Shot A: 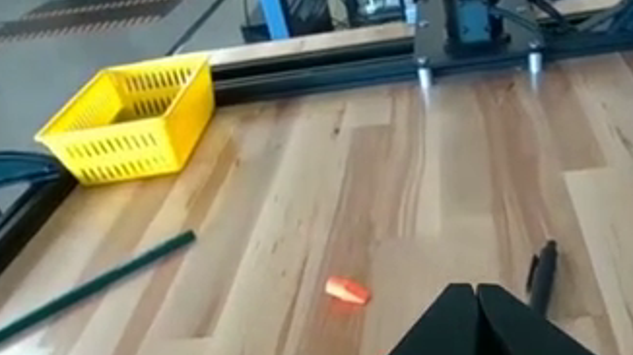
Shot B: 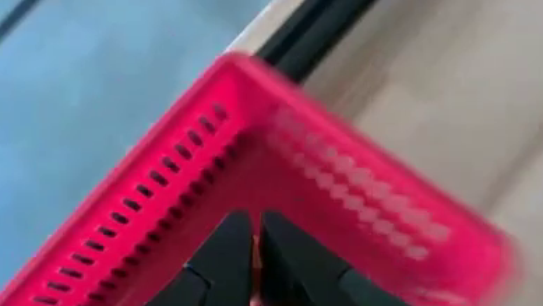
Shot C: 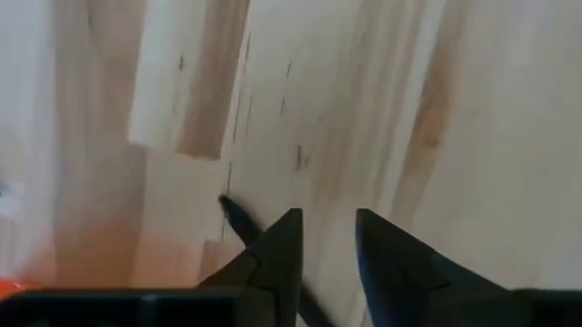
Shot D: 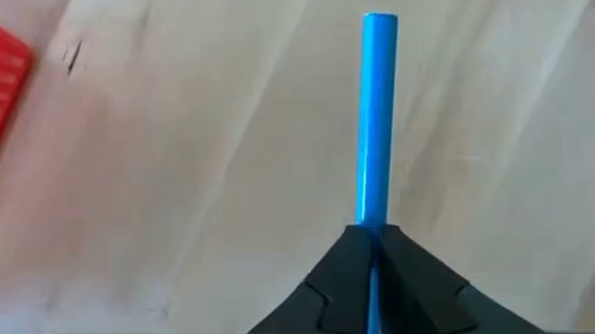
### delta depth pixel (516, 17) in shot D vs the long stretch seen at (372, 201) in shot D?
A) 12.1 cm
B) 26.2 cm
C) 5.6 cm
C

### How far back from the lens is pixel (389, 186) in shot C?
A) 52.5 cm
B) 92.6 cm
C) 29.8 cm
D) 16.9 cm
D

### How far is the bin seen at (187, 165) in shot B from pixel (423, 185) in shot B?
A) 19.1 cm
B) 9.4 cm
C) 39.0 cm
B

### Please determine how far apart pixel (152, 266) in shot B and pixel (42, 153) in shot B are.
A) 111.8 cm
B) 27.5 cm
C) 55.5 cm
A

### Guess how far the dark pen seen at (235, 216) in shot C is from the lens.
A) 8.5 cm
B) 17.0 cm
B

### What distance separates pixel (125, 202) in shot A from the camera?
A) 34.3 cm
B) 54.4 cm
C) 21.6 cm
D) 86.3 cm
B

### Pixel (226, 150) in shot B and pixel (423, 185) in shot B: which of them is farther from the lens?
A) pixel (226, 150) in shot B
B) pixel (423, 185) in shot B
A

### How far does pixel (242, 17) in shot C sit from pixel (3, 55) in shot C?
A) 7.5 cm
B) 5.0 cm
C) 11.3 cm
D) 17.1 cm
C

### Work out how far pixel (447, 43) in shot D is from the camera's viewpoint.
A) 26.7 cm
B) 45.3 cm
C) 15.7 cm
C

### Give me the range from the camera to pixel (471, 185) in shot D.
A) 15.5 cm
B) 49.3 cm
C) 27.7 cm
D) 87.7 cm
A

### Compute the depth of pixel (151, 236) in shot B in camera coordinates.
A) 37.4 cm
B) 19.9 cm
B

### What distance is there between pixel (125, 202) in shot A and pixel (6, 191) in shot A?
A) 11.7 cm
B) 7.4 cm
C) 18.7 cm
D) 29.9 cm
A

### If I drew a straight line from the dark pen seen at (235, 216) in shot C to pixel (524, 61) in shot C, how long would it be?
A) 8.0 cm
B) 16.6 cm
B

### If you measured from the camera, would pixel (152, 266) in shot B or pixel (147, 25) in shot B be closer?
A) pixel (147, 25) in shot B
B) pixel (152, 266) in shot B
B

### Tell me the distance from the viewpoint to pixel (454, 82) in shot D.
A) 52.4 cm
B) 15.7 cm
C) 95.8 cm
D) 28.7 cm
B

